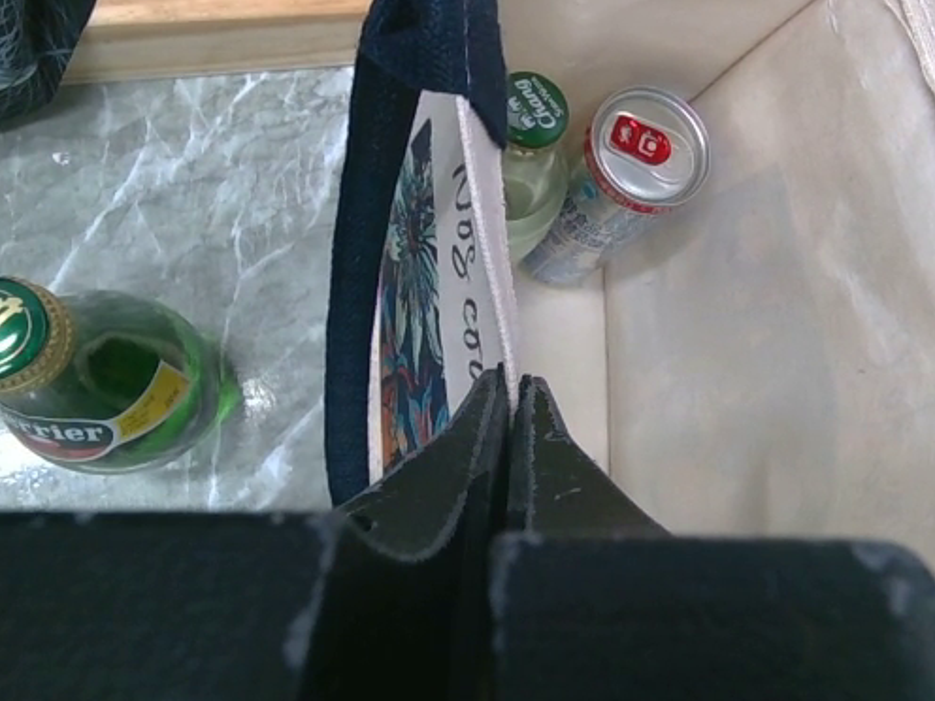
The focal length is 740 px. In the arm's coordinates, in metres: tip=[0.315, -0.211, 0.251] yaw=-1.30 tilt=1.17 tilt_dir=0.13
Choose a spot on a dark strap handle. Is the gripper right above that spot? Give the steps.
Dark strap handle: at (430, 29)
Where the gripper would land: (388, 455)
Error right in the image ≈ -0.025 m (as if seen from straight overhead; perspective puts the point's pixel right of the landing spot)
Error up in the image ≈ 0.064 m
Image right, in the arm's axes = (cos(yaw), sin(yaw)) = (cos(-1.30), sin(-1.30)) = (0.267, -0.964)
Image up, in the arm's axes = (-sin(yaw), cos(yaw)) = (0.964, 0.267)
Move = error right * image right + error up * image up = -0.025 * (0.267, -0.964) + 0.064 * (0.964, 0.267) = (0.055, 0.041) m
New position = tip + move = (0.315, -0.211) + (0.055, 0.041) = (0.370, -0.170) m
Distance to move = sqrt(0.055^2 + 0.041^2) = 0.069 m
Lined up (within 0.02 m)? 0.069 >= 0.02, so no
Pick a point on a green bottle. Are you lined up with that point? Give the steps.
Green bottle: at (104, 381)
Where the gripper would land: (388, 455)
Error right in the image ≈ -0.099 m
Error up in the image ≈ 0.011 m
Image right, in the arm's axes = (cos(yaw), sin(yaw)) = (cos(-1.30), sin(-1.30)) = (0.267, -0.964)
Image up, in the arm's axes = (-sin(yaw), cos(yaw)) = (0.964, 0.267)
Move = error right * image right + error up * image up = -0.099 * (0.267, -0.964) + 0.011 * (0.964, 0.267) = (-0.016, 0.098) m
New position = tip + move = (0.315, -0.211) + (-0.016, 0.098) = (0.299, -0.113) m
Distance to move = sqrt((-0.016)^2 + 0.098^2) = 0.099 m
Lined up (within 0.02 m)? 0.099 >= 0.02, so no
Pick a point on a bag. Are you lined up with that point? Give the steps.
Bag: at (866, 343)
Where the gripper would land: (388, 455)
Error right in the image ≈ 0.137 m
Error up in the image ≈ 0.030 m
Image right, in the arm's axes = (cos(yaw), sin(yaw)) = (cos(-1.30), sin(-1.30)) = (0.267, -0.964)
Image up, in the arm's axes = (-sin(yaw), cos(yaw)) = (0.964, 0.267)
Move = error right * image right + error up * image up = 0.137 * (0.267, -0.964) + 0.030 * (0.964, 0.267) = (0.065, -0.124) m
New position = tip + move = (0.315, -0.211) + (0.065, -0.124) = (0.380, -0.335) m
Distance to move = sqrt(0.065^2 + (-0.124)^2) = 0.140 m
Lined up (within 0.02 m)? 0.140 >= 0.02, so no
